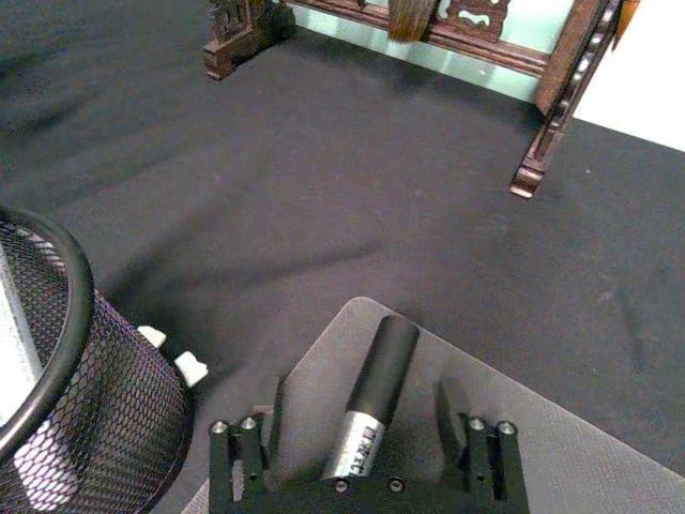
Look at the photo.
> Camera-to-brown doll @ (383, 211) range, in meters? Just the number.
not visible
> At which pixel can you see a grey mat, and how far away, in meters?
(577, 451), 0.170 metres
